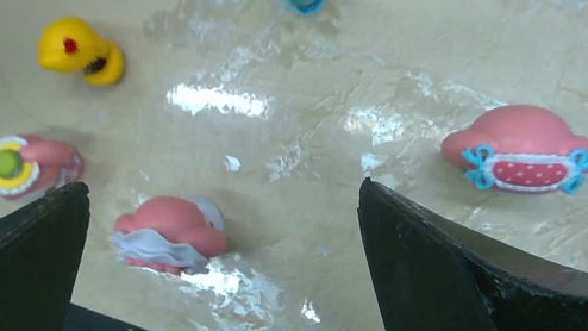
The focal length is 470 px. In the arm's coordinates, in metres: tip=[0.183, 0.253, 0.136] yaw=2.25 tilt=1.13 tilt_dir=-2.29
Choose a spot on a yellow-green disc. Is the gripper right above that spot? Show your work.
Yellow-green disc: at (25, 167)
Spot straight below the gripper: (296, 213)
Offset right in the picture ≈ -0.139 m
Offset up in the picture ≈ 0.025 m
Picture right, in the arm's axes = (cos(yaw), sin(yaw)) = (cos(2.25), sin(2.25)) = (-0.628, 0.778)
Picture up, in the arm's axes = (-sin(yaw), cos(yaw)) = (-0.778, -0.628)
Move = offset right × picture right + offset up × picture up = -0.139 × (-0.628, 0.778) + 0.025 × (-0.778, -0.628) = (0.068, -0.124) m
New position = tip + move = (0.183, 0.253) + (0.068, -0.124) = (0.251, 0.129) m
Distance to move = √(0.068² + (-0.124)²) = 0.141 m
Lined up (within 0.02 m)? 0.141 ≥ 0.02, so no
